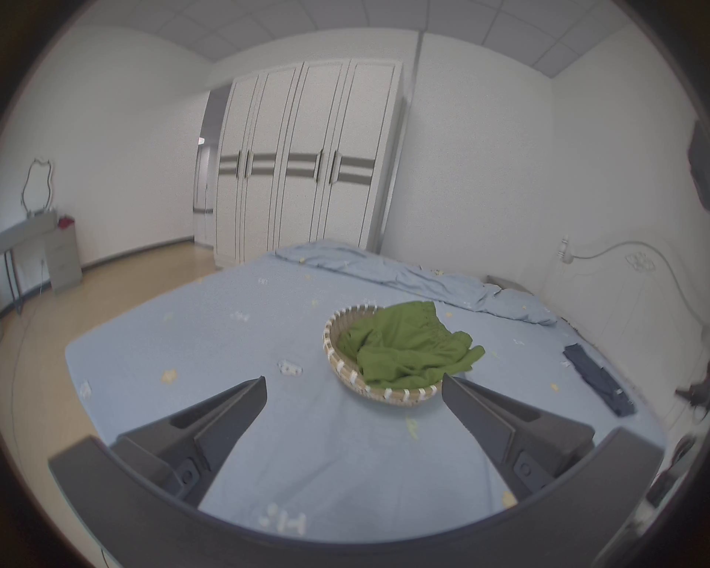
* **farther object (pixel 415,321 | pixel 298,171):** Pixel 298,171.
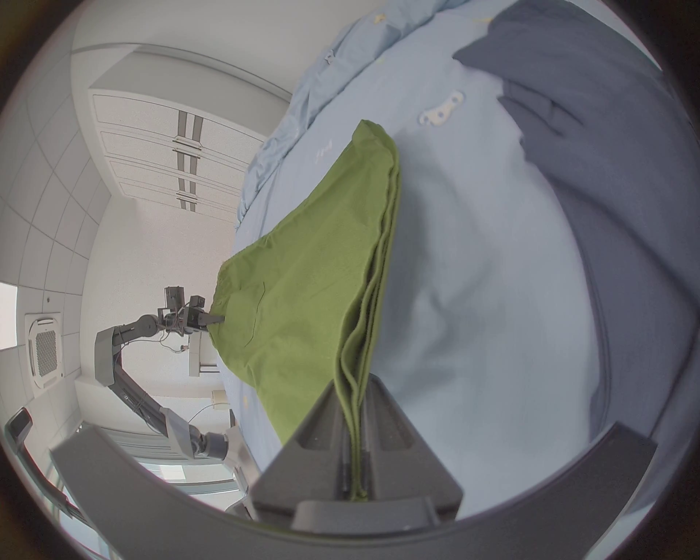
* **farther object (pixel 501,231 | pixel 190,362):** Pixel 190,362.
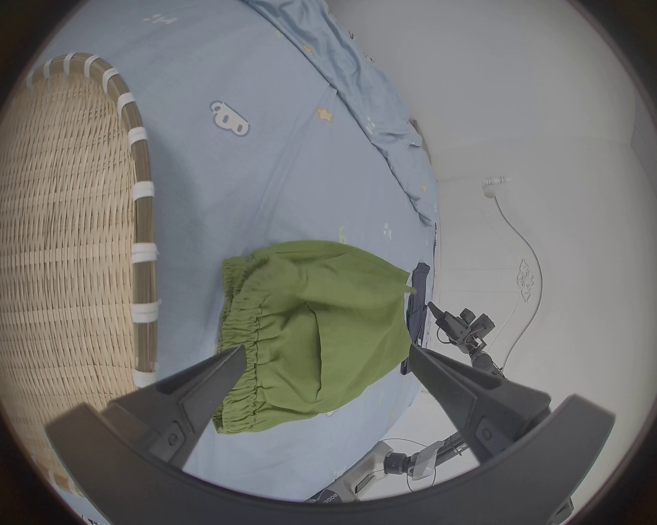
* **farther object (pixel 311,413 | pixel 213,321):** Pixel 311,413.
